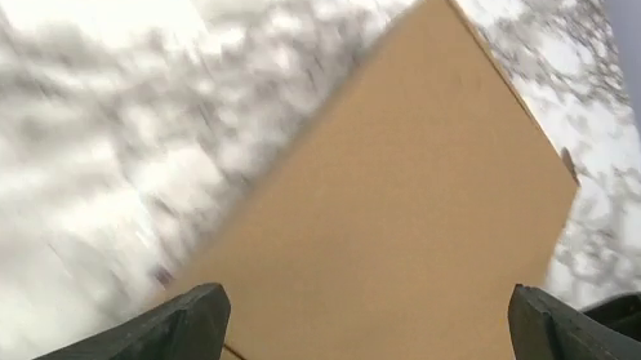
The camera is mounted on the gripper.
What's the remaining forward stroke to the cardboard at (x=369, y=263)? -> 0.067 meters
